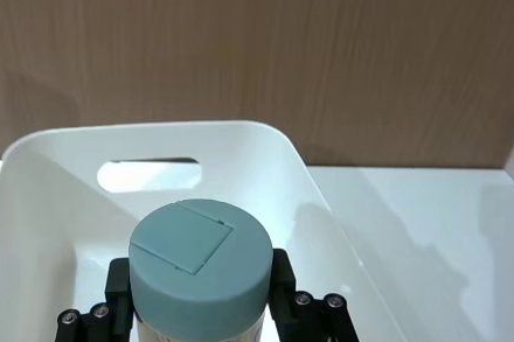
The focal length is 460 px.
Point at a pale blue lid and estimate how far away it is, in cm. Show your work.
Location: (199, 252)
Opposite edges: (130, 271), (269, 271)
Apparent span = 269 - 130 = 139 px
Physical span ≈ 4.1 cm
Distance = focal length * physical span / apparent span = 460 * 4.1 / 139 = 13.6 cm
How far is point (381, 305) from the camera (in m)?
0.21
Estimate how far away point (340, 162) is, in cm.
48.7
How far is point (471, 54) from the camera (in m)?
0.41
